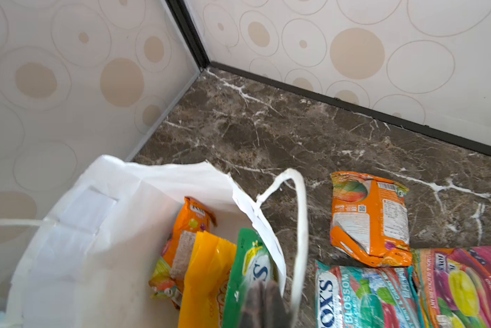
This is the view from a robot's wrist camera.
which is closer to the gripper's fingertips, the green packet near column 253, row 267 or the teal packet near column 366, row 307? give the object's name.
green packet
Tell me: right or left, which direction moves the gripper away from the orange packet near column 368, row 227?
left
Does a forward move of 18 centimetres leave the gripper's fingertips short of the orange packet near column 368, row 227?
yes
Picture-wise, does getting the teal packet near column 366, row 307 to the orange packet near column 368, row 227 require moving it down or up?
up
